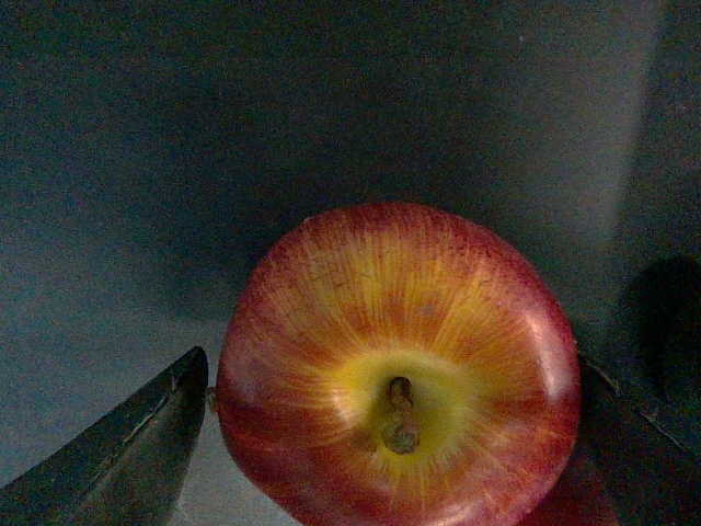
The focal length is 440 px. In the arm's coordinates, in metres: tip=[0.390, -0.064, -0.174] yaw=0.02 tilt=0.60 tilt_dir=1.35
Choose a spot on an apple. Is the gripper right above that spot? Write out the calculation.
Apple: pixel (400, 373)
Going straight down, the gripper lands at: (385, 366)
Offset right in the image ≈ -0.002 m
Offset up in the image ≈ 0.001 m
Image right, in the arm's axes = (cos(yaw), sin(yaw)) = (cos(0.02), sin(0.02)) = (1.000, 0.020)
Image up, in the arm's axes = (-sin(yaw), cos(yaw)) = (-0.020, 1.000)
Move = offset right × image right + offset up × image up = -0.002 × (1.000, 0.020) + 0.001 × (-0.020, 1.000) = (-0.002, 0.001) m
Goal = tip + move = (0.390, -0.064) + (-0.002, 0.001) = (0.388, -0.063) m
Length of the move = √((-0.002)² + 0.001²) = 0.002 m
Lined up (within 0.02 m)? 0.002 < 0.02, so yes
